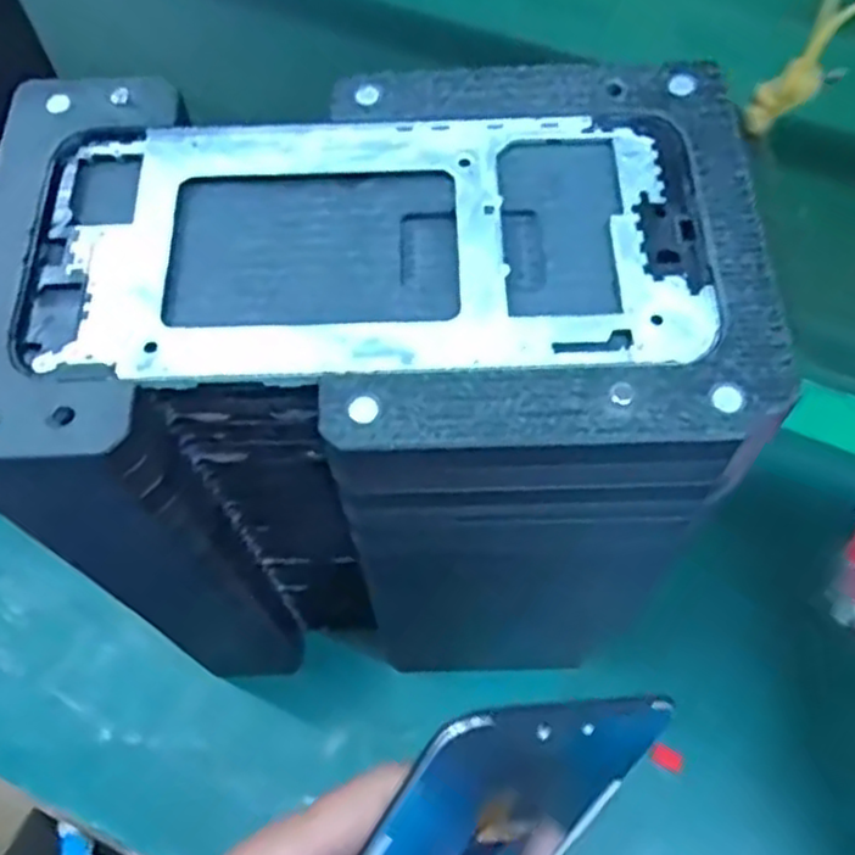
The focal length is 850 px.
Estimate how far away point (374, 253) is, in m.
0.202
